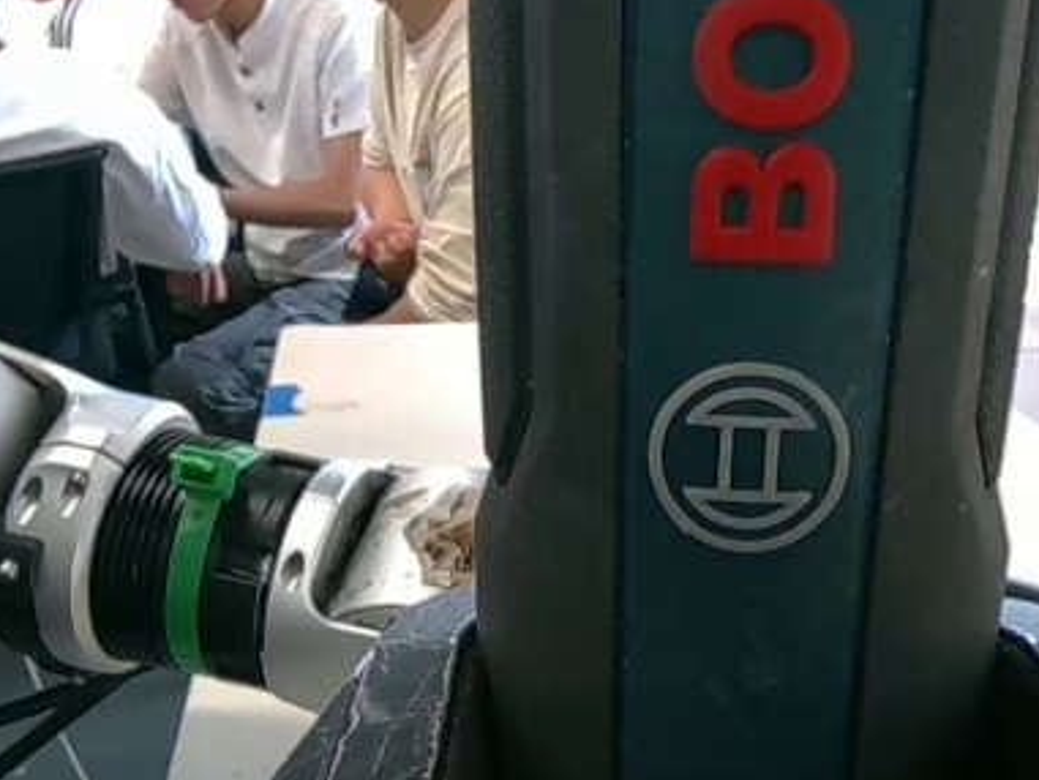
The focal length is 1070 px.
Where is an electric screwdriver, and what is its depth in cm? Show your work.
Location: (756, 391)
Edges: (492, 489), (996, 489)
Apparent size = 996 - 492 = 504 px
Real size: about 3.1 cm
Distance = focal length * real size / apparent size = 1070 * 3.1 / 504 = 6.6 cm
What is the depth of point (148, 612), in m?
0.240
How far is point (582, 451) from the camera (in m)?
0.063
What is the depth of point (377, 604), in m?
0.236
